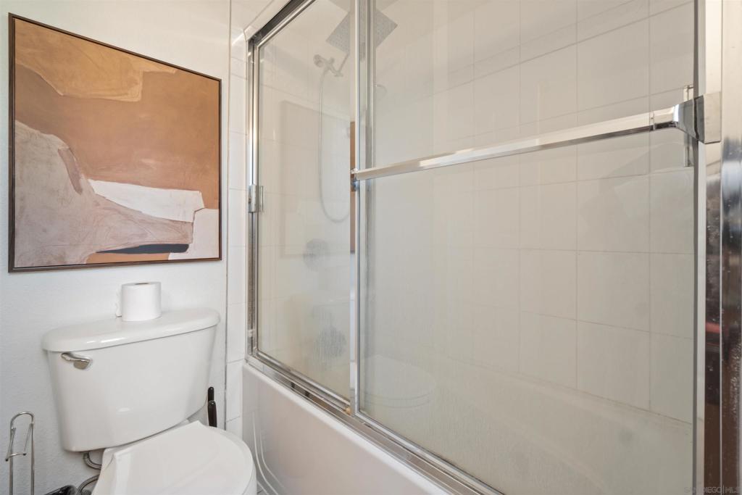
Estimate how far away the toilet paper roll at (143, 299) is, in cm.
105.0
